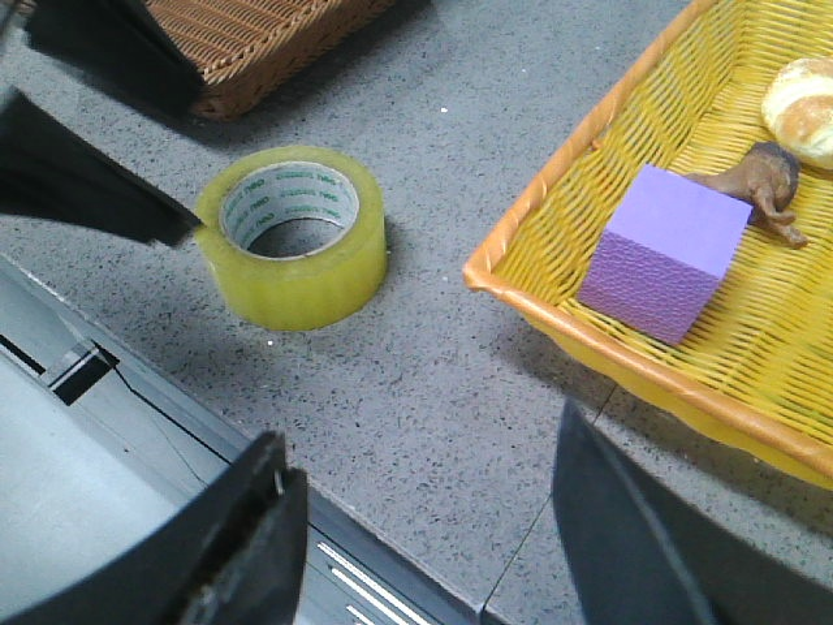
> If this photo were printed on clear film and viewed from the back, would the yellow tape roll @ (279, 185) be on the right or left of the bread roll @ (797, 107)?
right
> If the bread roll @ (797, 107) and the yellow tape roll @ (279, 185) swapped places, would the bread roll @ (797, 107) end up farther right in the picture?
no
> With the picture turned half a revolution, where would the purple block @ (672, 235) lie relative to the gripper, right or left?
left
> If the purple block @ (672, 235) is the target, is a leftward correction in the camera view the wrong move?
yes
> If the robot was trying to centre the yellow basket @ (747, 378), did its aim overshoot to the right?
no
